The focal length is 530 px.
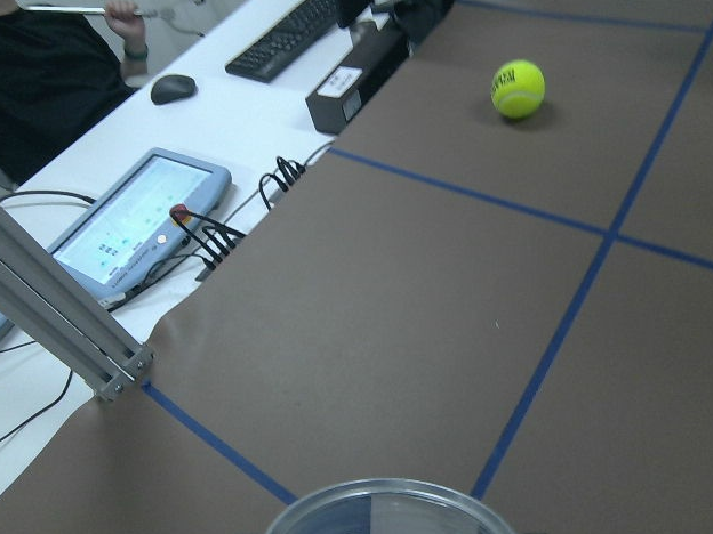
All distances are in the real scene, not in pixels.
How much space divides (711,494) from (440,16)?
957 mm

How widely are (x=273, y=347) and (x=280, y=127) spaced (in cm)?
65.0

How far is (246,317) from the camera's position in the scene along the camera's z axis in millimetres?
664

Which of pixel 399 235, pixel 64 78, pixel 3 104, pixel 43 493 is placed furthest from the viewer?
pixel 64 78

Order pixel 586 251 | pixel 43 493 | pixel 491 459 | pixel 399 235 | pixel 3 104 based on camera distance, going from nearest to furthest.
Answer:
pixel 491 459 → pixel 43 493 → pixel 586 251 → pixel 399 235 → pixel 3 104

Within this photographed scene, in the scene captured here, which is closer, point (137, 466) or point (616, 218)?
point (137, 466)

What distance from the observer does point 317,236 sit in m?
0.76

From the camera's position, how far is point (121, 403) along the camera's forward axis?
592 mm

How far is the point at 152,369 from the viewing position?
24.49 inches

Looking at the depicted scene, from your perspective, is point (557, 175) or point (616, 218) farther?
point (557, 175)

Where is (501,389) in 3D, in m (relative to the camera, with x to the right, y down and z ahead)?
(0.146, 0.124, 0.537)

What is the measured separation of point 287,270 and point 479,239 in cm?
25.9

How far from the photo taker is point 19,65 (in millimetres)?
1213

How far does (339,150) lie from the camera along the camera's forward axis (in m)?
0.90

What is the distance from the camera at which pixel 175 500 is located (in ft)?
1.66

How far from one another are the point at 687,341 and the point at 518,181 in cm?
31.3

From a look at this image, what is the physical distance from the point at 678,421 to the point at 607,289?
0.17 metres

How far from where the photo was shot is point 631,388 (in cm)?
51.5

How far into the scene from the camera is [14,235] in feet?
1.42

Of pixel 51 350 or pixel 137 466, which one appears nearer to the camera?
pixel 51 350

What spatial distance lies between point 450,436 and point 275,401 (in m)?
0.19

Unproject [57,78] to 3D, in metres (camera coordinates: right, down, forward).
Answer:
(-0.728, -0.461, 1.283)

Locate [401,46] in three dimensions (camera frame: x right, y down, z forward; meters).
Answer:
(0.087, -0.424, 1.017)
